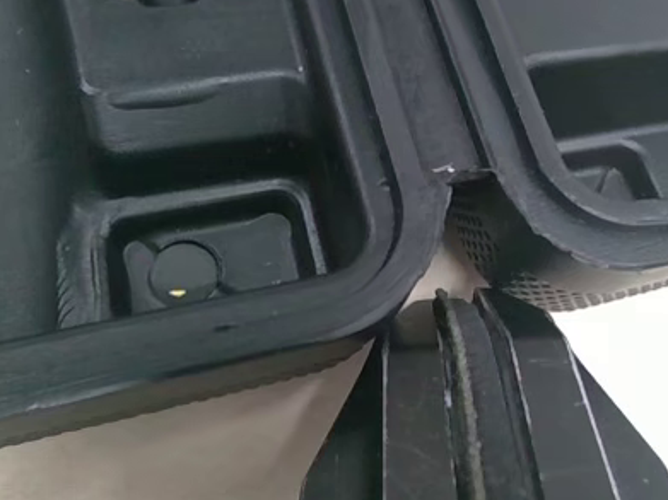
1. What distance is pixel (303,55) from the camera at? Round it.
10 cm
2. How far does pixel (421,374) lie from the point of view of this shot? Round it.
7 cm
3. Camera-to-pixel (111,265) range? Round it.
9 cm
4. Say the depth of pixel (169,128). Round it.
10 cm
5. Compute the depth of pixel (619,52) in camera coordinates. Round it.
10 cm
6. What's the z-distance of pixel (14,4) from the camera? Round it.
11 cm
7. What distance is pixel (327,485) from the camera at? Round it.
6 cm
